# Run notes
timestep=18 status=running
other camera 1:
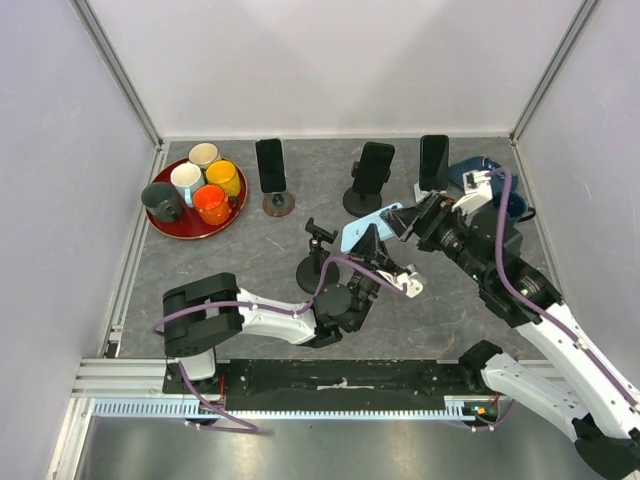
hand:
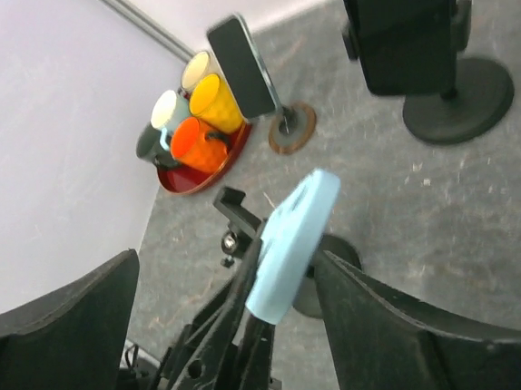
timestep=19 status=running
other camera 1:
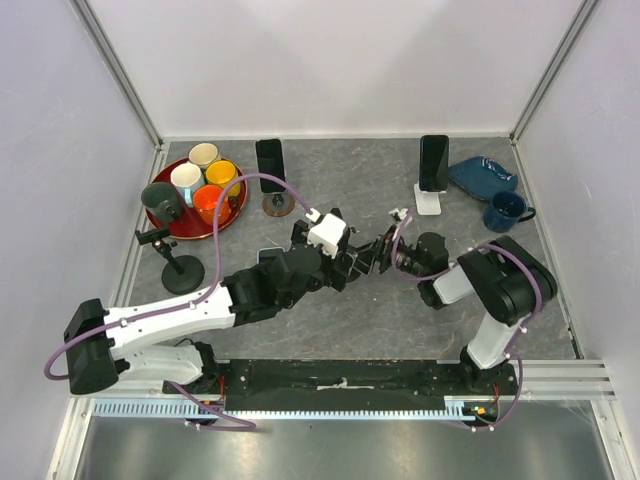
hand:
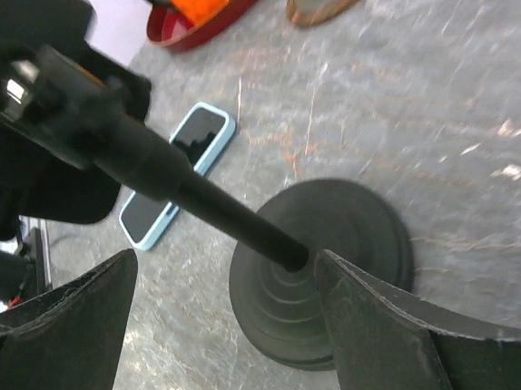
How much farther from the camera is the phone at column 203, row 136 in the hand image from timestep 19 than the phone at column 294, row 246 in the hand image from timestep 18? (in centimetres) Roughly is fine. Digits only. 18
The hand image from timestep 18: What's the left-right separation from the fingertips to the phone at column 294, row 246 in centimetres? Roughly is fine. right: 3
